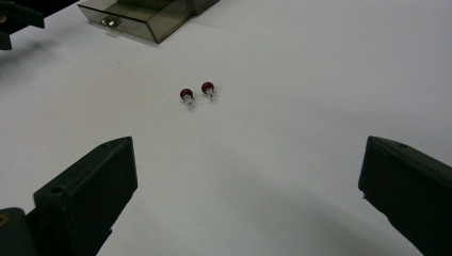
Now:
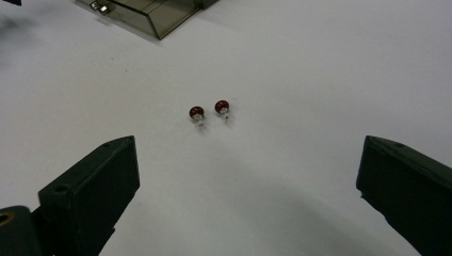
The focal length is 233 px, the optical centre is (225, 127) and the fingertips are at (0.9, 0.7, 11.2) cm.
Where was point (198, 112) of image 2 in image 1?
[187, 93]
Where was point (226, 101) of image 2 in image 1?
[211, 83]
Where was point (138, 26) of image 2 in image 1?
[140, 35]
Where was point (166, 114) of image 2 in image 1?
[162, 99]
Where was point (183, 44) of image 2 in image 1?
[178, 45]
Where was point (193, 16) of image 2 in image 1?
[187, 22]
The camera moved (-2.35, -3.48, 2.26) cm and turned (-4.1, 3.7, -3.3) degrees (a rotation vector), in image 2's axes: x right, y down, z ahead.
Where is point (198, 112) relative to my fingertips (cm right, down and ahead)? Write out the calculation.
Same point in image 1: (187, 93)
Lens distortion: small
Without the rotation = (187, 93) rotated by (4.1, -3.7, 3.3) degrees = (173, 73)
Shift in y = 73 - 112 = -39 px
Pixels from centre = 73 - 127 = -54 px
Depth = (focal length * move down - pixels from centre * move ahead) / shift = (233 * (-3.48) - (-54) * 2.26) / (-39) = (-810.84 - (-122.04)) / (-39) = -688.8 / (-39) = 17.7 cm
Right of the camera = (x - centre x) * depth / focal length = (198 - 225) * 17.7 / 233 = -2.1 cm
Down from the camera = (y - centre y) * depth / focal length = (112 - 127) * 17.7 / 233 = -1.1 cm
Offset = (right, down, depth) - fingertips = (-2.1, -1.1, 17.7) - (0.9, 0.7, 11.2) = (-3.0, -1.8, 6.5) cm
Would closing now pinch that exact spot? no
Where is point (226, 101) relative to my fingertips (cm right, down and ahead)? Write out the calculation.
Same point in image 1: (211, 83)
Lens distortion: small
Without the rotation = (211, 83) rotated by (4.1, -3.7, 3.3) degrees = (199, 64)
Shift in y = 64 - 101 = -37 px
Pixels from centre = 64 - 127 = -63 px
Depth = (focal length * move down - pixels from centre * move ahead) / shift = (233 * (-3.48) - (-63) * 2.26) / (-37) = (-810.84 - (-142.38)) / (-37) = -668.46 / (-37) = 18.1 cm
Right of the camera = (x - centre x) * depth / focal length = (226 - 225) * 18.1 / 233 = 0.1 cm
Down from the camera = (y - centre y) * depth / focal length = (101 - 127) * 18.1 / 233 = -2.0 cm
Offset = (right, down, depth) - fingertips = (0.1, -2.0, 18.1) - (0.9, 0.7, 11.2) = (-0.8, -2.7, 6.9) cm
Would closing now pinch that exact spot? no
